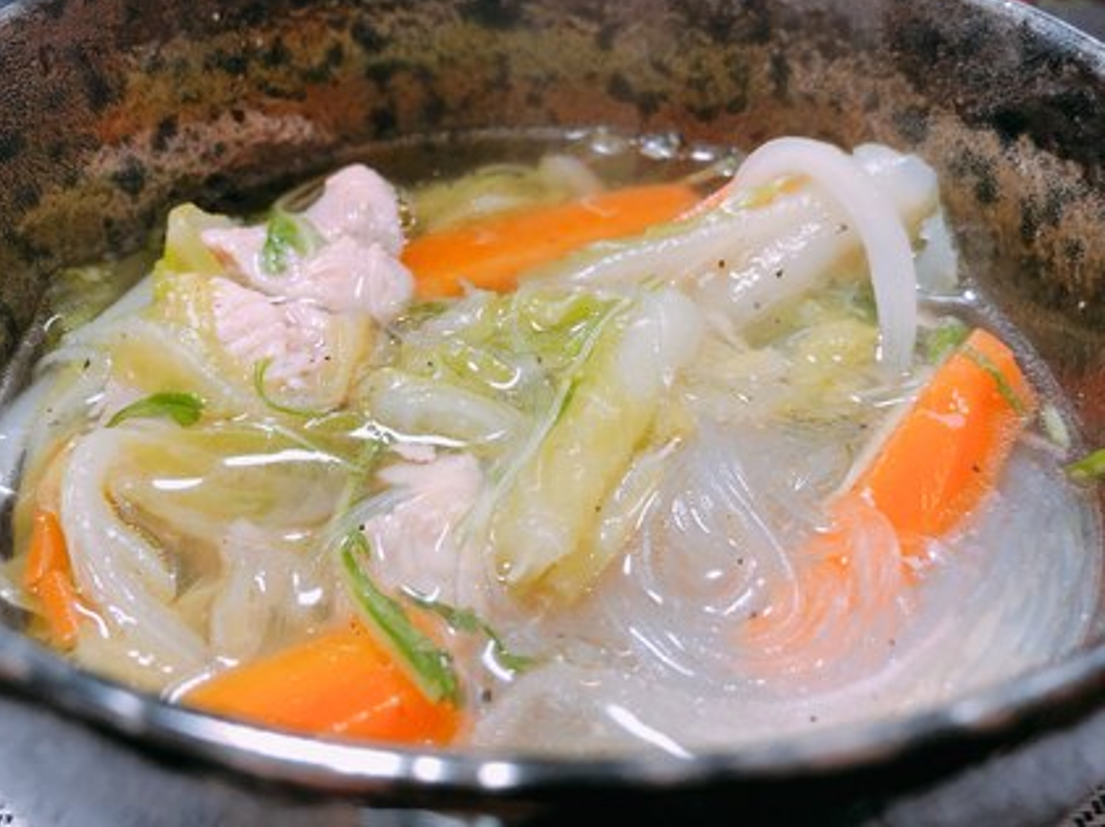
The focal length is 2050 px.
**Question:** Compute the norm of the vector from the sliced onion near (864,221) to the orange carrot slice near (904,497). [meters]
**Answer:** Straight-line distance, the sliced onion near (864,221) to the orange carrot slice near (904,497): 0.042 m.

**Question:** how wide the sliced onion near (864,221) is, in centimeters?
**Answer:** In reality, the sliced onion near (864,221) is 0.6 cm wide.

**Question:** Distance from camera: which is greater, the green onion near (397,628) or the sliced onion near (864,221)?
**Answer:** Of the two, the green onion near (397,628) and the sliced onion near (864,221), the farther is the sliced onion.

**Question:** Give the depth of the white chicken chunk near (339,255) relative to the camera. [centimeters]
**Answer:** Measured from the camera, the white chicken chunk near (339,255) is 26.0 cm away.

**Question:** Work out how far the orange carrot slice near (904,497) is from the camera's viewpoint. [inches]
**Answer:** Relative to the camera, the orange carrot slice near (904,497) sits at a depth of 9.0 in.

